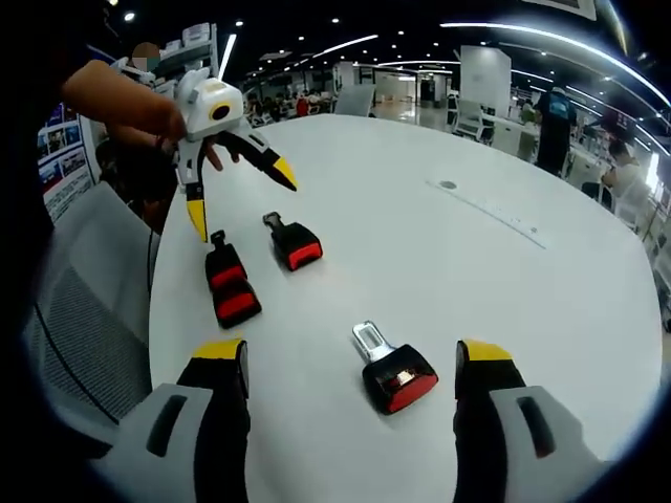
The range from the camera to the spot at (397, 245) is 30.7 centimetres.
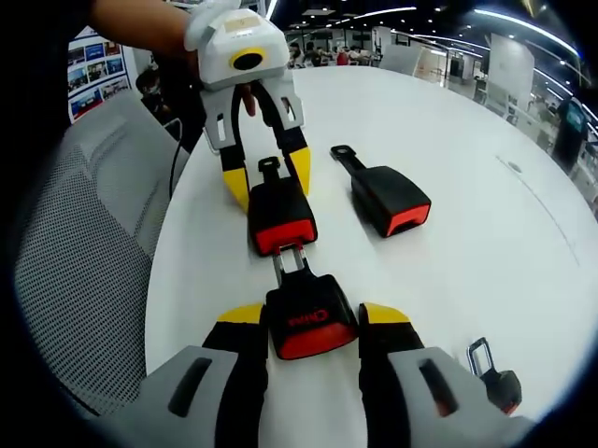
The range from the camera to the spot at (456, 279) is 12.1 centimetres.
